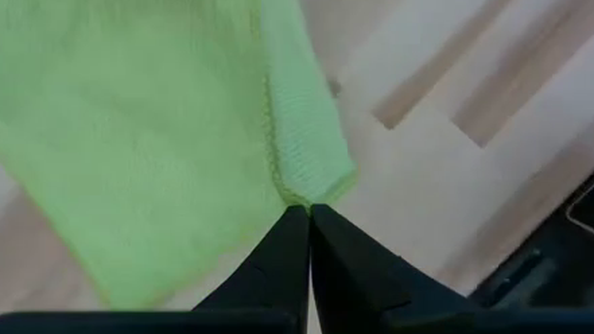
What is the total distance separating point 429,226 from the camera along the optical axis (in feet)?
0.82

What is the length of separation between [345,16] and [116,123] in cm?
13.6

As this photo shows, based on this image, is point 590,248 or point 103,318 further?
point 590,248

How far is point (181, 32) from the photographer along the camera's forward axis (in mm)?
224

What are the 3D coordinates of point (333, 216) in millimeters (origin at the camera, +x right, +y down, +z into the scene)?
(8, 11, 99)

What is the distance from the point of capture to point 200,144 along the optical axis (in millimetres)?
235

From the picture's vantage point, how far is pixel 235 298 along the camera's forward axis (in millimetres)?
62

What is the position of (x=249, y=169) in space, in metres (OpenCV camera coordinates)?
(-0.026, 0.001, 0.238)

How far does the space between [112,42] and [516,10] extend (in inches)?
8.43

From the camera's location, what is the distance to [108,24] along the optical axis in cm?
22.2

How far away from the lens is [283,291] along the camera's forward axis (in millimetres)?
64

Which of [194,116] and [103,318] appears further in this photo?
[194,116]

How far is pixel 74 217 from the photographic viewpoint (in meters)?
0.24

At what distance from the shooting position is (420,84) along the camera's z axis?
0.778ft

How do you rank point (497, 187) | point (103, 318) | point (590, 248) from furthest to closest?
1. point (497, 187)
2. point (590, 248)
3. point (103, 318)

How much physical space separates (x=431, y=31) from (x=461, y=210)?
0.10m

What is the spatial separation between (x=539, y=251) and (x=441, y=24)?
135 mm
